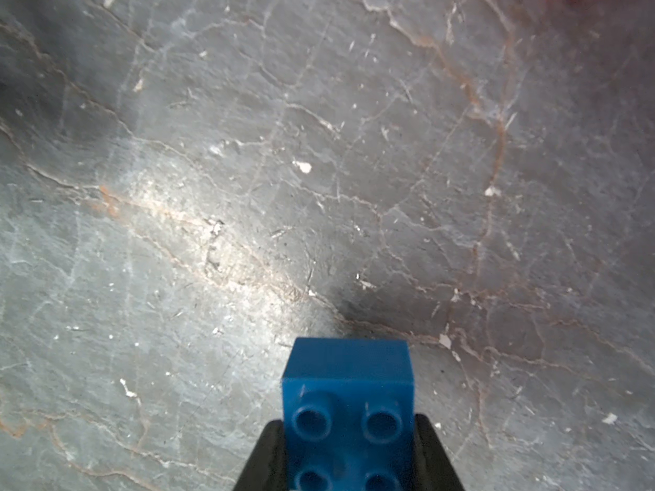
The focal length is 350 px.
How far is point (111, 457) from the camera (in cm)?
14.1
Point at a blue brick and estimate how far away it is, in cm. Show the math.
Location: (346, 379)
Edge pixels: (284, 417), (412, 421)
Apparent size = √((412 − 284)² + (421 − 417)²) = 128 px
Actual size ≈ 3.1 cm
Depth = focal length × actual size ÷ apparent size = 350 × 3.1 ÷ 128 = 8.5 cm
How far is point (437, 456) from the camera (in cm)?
7.8
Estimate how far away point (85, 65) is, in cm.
10.7
